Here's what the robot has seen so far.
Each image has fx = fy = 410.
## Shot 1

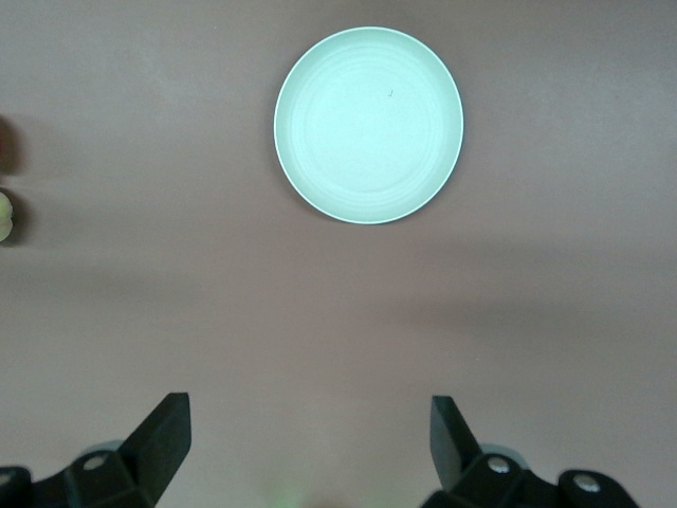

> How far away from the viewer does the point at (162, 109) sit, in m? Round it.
0.51m
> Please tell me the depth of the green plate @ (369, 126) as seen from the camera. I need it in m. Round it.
0.50m
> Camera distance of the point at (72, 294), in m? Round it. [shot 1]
0.57m
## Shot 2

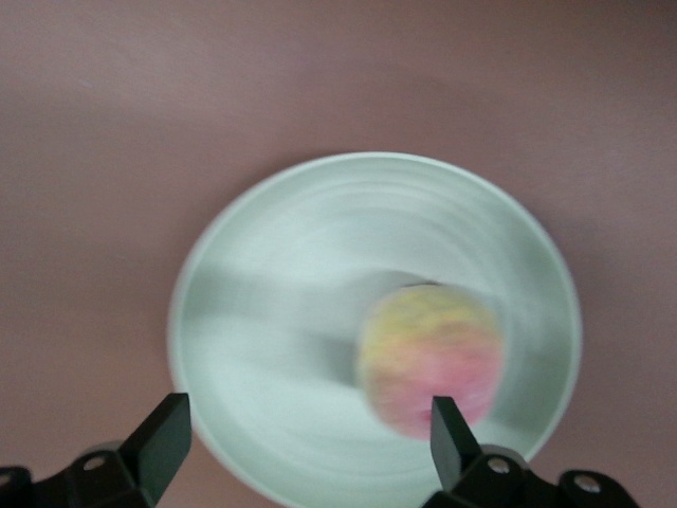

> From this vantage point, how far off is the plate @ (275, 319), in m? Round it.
0.24m
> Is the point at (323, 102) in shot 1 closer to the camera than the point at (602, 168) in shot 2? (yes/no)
no
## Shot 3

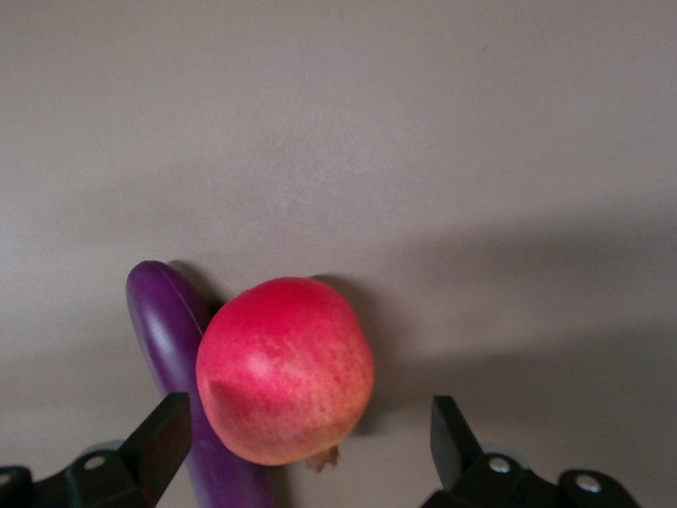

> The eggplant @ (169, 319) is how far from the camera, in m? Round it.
0.20m
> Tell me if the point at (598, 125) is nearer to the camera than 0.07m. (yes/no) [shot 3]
no
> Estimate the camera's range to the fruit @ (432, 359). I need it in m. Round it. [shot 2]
0.21m
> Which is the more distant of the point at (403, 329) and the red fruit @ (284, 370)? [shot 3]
the point at (403, 329)
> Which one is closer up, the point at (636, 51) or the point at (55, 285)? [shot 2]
the point at (636, 51)
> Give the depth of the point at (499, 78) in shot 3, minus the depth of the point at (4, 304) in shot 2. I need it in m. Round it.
-0.07m
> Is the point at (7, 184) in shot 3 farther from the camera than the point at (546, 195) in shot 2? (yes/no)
yes
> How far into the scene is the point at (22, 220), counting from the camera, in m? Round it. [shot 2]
0.24m
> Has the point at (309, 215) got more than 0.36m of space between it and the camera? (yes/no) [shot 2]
no
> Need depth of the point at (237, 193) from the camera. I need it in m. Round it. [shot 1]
0.53m
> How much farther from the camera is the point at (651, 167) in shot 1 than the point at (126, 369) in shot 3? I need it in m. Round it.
0.26m
